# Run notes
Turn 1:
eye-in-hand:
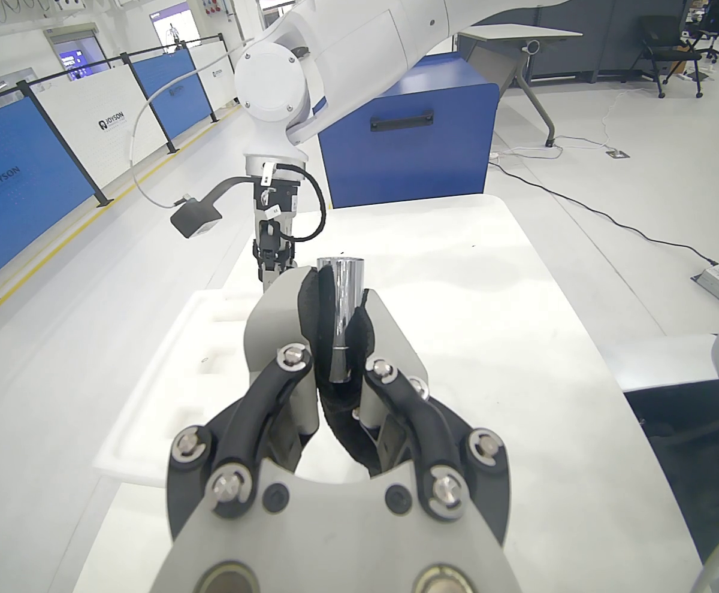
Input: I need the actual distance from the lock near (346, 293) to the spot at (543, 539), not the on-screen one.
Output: 30.5 centimetres
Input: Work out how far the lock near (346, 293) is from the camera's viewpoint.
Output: 12.3 centimetres
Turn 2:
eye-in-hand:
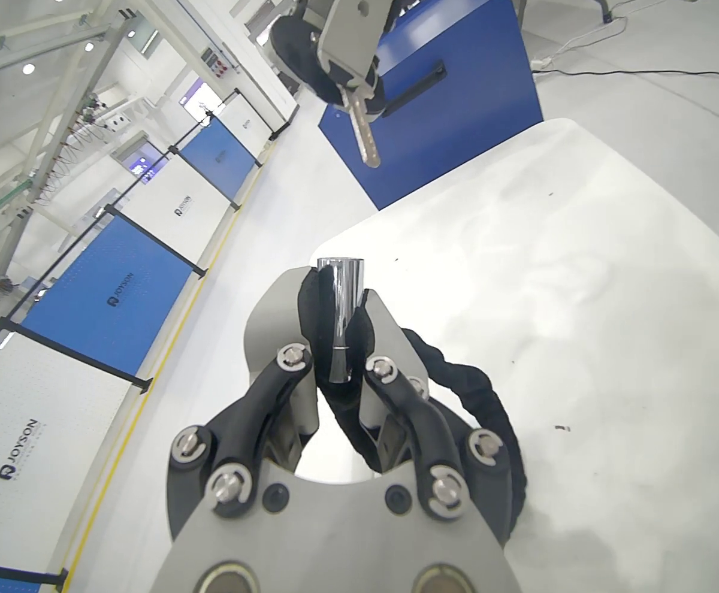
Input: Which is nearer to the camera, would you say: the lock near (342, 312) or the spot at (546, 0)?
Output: the lock near (342, 312)
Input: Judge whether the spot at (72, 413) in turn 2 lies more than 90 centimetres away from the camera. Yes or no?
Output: yes
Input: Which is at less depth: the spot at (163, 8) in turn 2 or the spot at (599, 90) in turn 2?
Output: the spot at (599, 90) in turn 2
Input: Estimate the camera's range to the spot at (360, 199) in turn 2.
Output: 208.2 centimetres
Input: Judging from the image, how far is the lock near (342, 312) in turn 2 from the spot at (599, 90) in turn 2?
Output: 202.6 centimetres
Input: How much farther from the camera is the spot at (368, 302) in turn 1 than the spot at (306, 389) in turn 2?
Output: 4.2 centimetres
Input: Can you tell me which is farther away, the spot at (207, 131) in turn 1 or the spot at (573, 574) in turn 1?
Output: the spot at (207, 131) in turn 1
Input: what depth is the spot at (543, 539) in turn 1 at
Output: 24.7 centimetres
